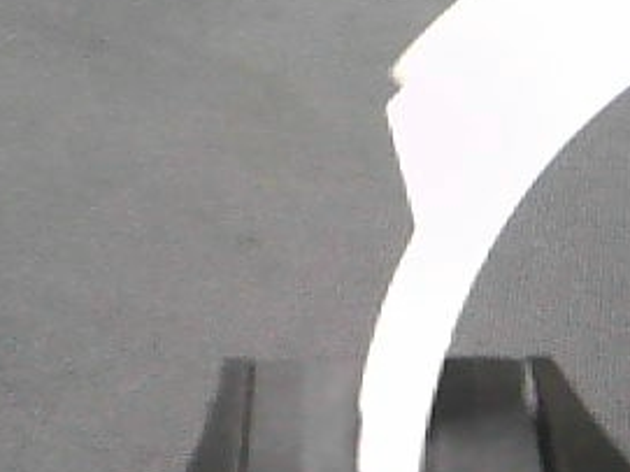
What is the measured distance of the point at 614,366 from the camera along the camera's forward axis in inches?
20.37

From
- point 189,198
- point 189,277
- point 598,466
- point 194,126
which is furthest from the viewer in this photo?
point 194,126

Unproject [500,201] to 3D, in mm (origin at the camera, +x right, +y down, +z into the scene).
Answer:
(18, -3, 108)

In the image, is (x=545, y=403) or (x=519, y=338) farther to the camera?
(x=519, y=338)

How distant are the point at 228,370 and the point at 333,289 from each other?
460 millimetres

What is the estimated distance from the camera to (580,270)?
22.25 inches

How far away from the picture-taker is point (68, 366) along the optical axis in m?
0.55

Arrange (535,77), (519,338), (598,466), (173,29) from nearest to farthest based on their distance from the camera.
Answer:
(598,466), (535,77), (519,338), (173,29)

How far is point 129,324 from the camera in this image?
1.847ft

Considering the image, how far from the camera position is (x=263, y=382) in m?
0.11

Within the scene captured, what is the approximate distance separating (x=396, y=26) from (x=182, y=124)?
16.5 centimetres

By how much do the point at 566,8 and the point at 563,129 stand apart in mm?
52

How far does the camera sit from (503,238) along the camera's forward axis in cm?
54.0

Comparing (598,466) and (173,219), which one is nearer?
(598,466)

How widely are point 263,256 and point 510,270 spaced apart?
0.12 metres

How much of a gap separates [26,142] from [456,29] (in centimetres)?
55.2

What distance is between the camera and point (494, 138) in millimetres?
109

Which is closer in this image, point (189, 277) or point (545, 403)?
point (545, 403)

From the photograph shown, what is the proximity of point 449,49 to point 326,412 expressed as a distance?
0.07 m

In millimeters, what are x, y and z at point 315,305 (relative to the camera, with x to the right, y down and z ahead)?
(0, 34, 563)

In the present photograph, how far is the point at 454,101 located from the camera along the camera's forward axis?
15.3cm

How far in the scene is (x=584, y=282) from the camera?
0.56 metres

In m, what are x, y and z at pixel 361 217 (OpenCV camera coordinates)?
(0.025, -0.010, 0.610)
